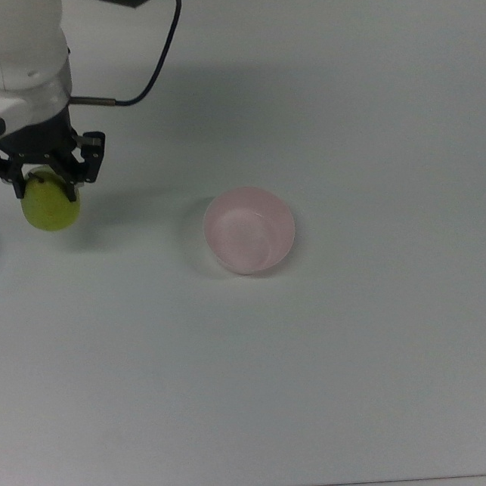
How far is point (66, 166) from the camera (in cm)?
71.1
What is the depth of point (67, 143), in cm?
67.5
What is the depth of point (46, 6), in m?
0.508
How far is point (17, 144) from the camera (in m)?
0.635
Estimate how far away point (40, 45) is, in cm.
52.9
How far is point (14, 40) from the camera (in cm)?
51.1
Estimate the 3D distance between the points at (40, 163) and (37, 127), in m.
0.095
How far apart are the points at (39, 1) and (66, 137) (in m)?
0.185
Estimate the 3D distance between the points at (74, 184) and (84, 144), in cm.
7.4
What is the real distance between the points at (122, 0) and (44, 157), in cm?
18.4
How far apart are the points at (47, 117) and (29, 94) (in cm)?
5.3
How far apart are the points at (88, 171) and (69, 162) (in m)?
0.022
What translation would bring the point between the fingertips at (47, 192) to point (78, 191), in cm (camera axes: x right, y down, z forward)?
3.9, 0.0, -1.4
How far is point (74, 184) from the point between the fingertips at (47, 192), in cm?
4.5
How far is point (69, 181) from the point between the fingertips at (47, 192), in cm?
5.5
